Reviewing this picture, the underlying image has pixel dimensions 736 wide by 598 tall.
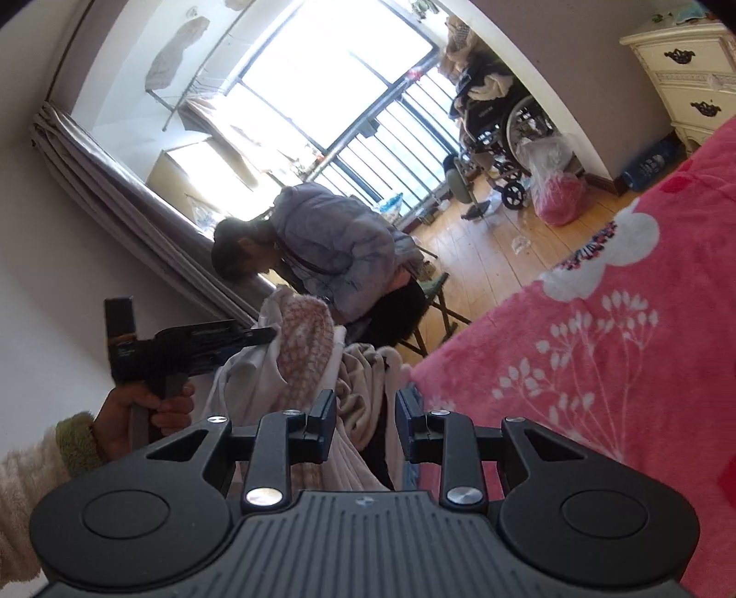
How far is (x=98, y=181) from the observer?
3.775 feet

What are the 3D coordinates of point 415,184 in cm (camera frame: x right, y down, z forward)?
(42.6, -112.1, 279.5)

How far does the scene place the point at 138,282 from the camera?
1383mm

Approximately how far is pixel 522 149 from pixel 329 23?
2.156 meters

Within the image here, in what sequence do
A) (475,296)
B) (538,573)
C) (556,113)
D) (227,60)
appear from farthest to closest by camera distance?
(227,60), (475,296), (556,113), (538,573)

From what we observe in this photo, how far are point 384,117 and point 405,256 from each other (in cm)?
207.4

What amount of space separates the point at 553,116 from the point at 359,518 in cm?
157.0

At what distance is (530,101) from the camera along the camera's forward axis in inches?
47.31

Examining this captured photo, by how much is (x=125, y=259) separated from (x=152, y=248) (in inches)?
9.82

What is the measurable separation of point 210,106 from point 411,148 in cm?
164.8

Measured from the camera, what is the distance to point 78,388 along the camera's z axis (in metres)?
0.956

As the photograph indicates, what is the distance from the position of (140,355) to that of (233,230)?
0.799 m

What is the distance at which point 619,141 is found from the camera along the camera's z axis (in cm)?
93.2

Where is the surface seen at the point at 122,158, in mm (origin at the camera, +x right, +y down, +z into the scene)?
(-1613, -1038, 1671)

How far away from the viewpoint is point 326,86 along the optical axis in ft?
7.991

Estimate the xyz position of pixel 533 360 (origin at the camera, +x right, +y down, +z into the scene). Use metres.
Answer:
(0.192, 0.053, 0.358)

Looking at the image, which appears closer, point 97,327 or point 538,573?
point 538,573

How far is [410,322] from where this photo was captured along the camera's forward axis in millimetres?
1102

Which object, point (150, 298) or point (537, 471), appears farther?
point (150, 298)

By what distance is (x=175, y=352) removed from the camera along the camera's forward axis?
24.7 centimetres

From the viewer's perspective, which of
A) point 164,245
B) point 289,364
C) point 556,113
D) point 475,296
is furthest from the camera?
point 475,296

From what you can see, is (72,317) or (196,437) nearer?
(196,437)

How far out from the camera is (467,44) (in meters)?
1.117
